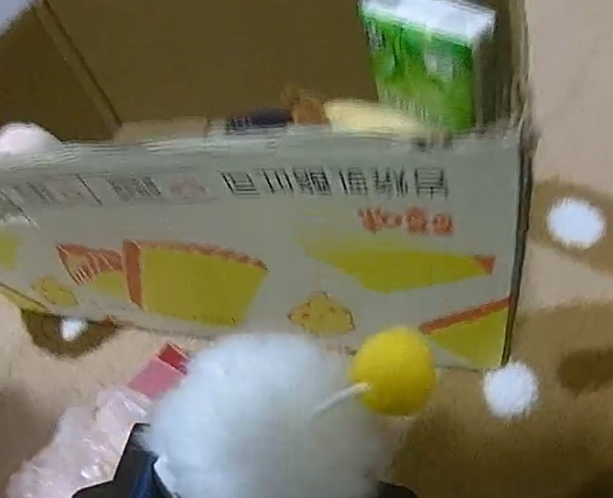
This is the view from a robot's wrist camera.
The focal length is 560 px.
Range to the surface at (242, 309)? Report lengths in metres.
Close to 0.20 m.
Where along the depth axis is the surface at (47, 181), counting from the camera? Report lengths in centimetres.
The surface at (47, 181) sits about 16 cm away.
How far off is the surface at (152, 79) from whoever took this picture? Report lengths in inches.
The camera is 12 in from the surface at (152, 79).
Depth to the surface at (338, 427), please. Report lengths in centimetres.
Depth: 10 cm.
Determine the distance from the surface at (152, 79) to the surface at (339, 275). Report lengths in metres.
I get 0.20 m.
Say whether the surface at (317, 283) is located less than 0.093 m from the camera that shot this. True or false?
False.
